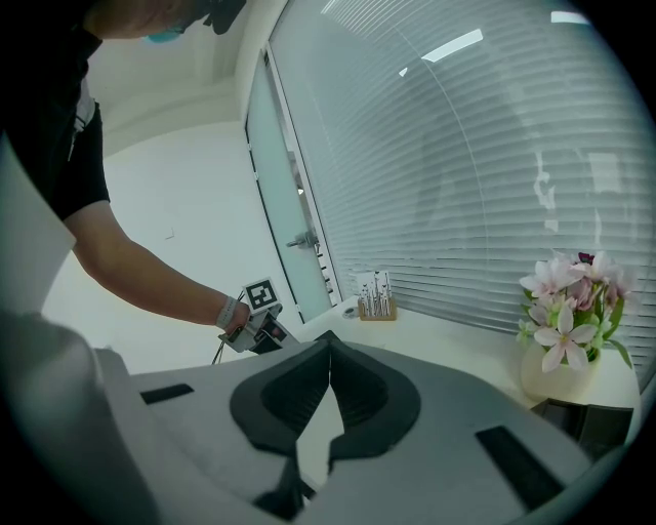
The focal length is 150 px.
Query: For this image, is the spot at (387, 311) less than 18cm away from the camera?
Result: no
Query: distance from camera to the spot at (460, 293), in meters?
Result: 0.292m
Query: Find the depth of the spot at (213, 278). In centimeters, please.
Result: 125.6cm
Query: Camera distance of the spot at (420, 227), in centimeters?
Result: 33.0cm
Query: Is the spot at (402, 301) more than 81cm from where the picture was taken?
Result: no
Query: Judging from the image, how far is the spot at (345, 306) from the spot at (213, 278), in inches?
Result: 53.0in
